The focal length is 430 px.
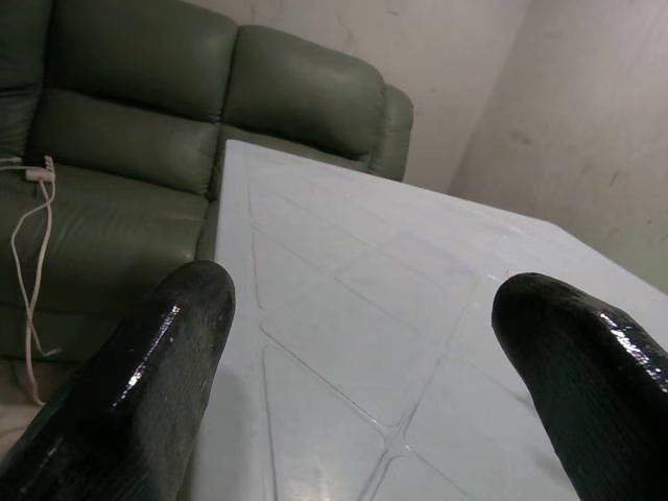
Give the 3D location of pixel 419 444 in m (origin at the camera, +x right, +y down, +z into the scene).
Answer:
(0.043, 0.104, 0.223)

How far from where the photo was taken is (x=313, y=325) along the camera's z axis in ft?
0.98

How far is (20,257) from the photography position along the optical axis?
2.672 feet

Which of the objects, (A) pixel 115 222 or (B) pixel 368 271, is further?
(A) pixel 115 222

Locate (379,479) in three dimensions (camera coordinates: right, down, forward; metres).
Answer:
(0.019, 0.107, 0.194)

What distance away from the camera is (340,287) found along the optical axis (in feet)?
1.20

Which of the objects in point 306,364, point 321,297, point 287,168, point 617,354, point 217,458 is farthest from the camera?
point 287,168

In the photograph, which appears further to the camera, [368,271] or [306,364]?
[368,271]

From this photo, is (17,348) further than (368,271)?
Yes

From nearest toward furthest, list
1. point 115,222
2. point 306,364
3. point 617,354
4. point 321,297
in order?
point 617,354
point 306,364
point 321,297
point 115,222

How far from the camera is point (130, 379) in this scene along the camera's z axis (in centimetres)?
5.9

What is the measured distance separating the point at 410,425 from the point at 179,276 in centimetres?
18.9

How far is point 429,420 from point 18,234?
89.4 centimetres

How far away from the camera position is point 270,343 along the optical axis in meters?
0.26

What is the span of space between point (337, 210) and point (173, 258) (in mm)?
490

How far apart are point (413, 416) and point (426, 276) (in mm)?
229

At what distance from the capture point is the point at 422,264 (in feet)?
1.57

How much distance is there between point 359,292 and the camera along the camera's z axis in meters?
0.37

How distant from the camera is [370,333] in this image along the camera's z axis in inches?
12.23

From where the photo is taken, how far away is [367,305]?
0.35 meters

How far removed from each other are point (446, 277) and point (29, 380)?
98.9 cm

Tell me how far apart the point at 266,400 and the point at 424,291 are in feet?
0.76

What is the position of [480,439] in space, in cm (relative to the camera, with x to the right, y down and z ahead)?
(8.2, 11.0, 24.1)
